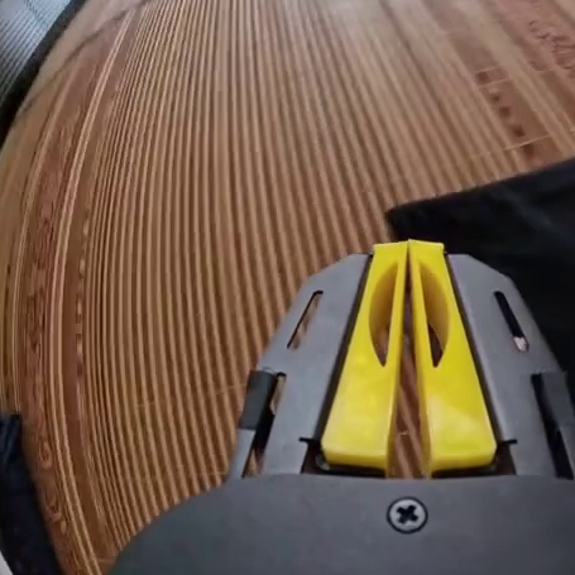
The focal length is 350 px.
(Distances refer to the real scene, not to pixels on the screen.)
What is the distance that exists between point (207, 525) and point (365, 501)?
26 millimetres

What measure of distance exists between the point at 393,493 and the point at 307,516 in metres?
0.014

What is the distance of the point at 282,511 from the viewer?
5.3 cm

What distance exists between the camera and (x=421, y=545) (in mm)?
43

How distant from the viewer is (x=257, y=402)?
0.079 metres

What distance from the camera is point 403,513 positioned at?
0.166 feet

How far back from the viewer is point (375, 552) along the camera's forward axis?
0.044m

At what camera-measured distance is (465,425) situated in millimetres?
63

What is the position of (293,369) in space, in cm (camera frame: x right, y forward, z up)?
(0.1, 8.3, -1.9)

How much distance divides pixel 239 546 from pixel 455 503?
0.034 metres

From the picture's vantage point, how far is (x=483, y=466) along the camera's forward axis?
5.8 cm

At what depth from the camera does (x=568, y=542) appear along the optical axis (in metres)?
0.035

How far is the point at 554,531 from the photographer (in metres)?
0.037

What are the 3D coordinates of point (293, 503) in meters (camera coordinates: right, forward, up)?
(-0.001, 0.053, -0.034)

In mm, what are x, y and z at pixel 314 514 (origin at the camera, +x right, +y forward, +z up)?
(2, 51, -36)
